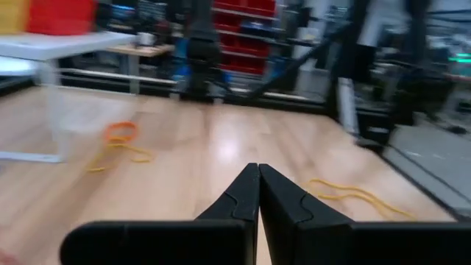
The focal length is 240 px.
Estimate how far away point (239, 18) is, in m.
3.713
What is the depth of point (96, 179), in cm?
27.9
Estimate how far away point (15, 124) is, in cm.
36.6
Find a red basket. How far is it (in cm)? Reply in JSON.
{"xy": [59, 17], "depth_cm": 33.5}
